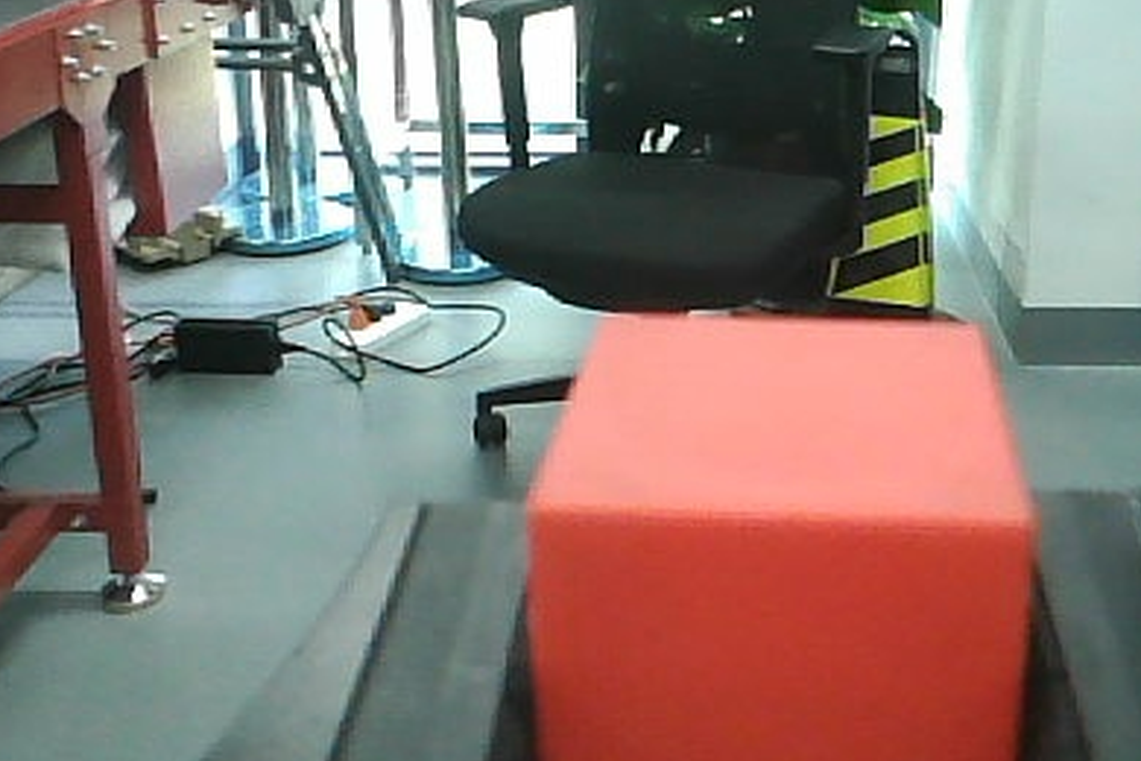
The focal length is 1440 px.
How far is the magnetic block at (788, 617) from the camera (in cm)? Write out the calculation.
True span: about 3.0 cm
Edge pixels: (527, 609), (1027, 626)
Span in the image = sqrt((1027 - 527)^2 + (626 - 609)^2) = 500 px
Distance = focal length * true span / span in the image = 1440 * 3.0 / 500 = 8.6 cm
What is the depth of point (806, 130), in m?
2.23
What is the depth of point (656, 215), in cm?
198.0
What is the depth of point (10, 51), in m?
1.53
